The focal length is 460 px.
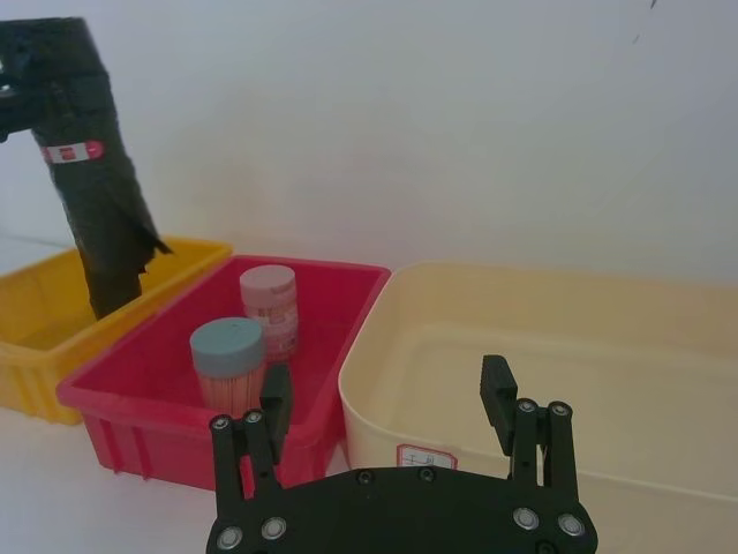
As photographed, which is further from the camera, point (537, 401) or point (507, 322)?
point (507, 322)

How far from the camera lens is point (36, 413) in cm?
36.9

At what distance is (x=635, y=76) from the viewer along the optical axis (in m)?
0.38

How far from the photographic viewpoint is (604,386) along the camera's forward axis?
39.4 centimetres

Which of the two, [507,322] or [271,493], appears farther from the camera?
[507,322]

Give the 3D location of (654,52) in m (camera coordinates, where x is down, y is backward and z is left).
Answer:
(-0.183, -0.366, -0.235)

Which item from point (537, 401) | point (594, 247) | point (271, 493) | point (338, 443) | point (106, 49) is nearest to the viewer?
point (271, 493)

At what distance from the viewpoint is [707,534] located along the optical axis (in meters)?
0.20

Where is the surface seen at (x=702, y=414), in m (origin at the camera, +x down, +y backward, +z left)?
(0.110, -0.359, -0.269)

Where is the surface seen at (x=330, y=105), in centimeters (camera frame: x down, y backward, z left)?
(-17.9, -47.2, 3.7)

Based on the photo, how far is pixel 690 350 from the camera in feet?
1.33

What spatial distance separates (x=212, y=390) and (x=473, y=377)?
0.739ft

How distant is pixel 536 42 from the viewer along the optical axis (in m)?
0.39

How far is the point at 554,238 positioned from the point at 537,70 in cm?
16.0

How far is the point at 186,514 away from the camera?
28.6cm

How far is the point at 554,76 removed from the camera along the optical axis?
392 millimetres

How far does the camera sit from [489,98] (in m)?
0.41

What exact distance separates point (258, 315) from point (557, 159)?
309 mm

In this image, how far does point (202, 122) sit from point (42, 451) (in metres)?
0.39

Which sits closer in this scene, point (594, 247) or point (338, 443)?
point (338, 443)

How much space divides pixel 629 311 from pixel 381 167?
0.924 ft

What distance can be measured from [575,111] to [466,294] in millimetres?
195

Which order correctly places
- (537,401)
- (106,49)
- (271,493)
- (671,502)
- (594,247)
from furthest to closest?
(106,49) → (594,247) → (537,401) → (671,502) → (271,493)
